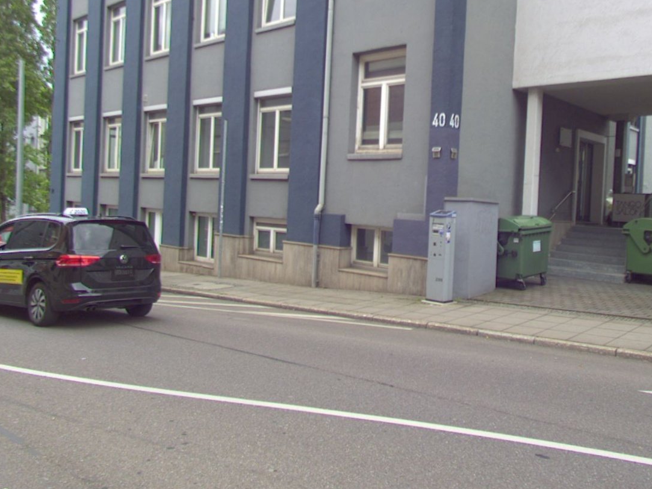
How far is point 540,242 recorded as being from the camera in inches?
476

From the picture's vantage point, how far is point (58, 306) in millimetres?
8829

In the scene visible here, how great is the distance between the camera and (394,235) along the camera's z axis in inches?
520

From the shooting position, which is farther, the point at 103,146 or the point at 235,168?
the point at 103,146

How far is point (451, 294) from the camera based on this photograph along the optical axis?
36.4ft

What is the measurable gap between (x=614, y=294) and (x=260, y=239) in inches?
357

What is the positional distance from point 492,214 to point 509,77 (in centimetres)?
360

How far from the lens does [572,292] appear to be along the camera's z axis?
466 inches

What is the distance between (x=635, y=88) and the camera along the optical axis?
13200 millimetres

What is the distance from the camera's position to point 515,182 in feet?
44.9

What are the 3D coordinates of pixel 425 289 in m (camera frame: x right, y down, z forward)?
(2.00, 0.87, 11.93)

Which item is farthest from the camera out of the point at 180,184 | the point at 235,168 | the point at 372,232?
the point at 180,184

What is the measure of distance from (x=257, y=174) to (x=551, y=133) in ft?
25.6

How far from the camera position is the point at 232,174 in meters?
16.5

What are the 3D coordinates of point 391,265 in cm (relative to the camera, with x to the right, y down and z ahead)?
(139, 43, 1251)

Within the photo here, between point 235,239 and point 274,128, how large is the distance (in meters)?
3.10

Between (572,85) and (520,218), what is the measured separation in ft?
11.1

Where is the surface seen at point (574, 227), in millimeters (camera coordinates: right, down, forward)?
(6732, -436, 15815)

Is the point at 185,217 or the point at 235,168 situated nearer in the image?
the point at 235,168

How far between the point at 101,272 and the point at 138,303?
0.66m

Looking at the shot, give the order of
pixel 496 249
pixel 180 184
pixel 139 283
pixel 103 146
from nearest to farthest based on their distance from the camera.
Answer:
pixel 139 283, pixel 496 249, pixel 180 184, pixel 103 146

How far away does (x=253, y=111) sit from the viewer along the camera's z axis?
16162 millimetres

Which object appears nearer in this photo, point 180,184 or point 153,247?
point 153,247
